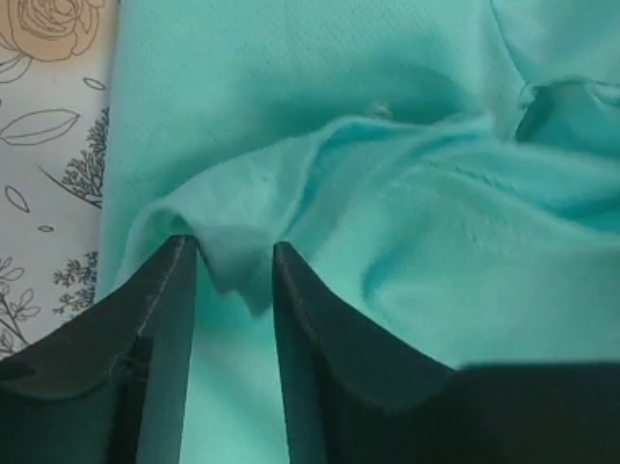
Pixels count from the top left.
end effector lateral offset to the teal cloth at pixel (437, 20) (inches) = right by 2.2
gripper advance to level with the teal cloth at pixel (437, 20) (inches) = 2.4
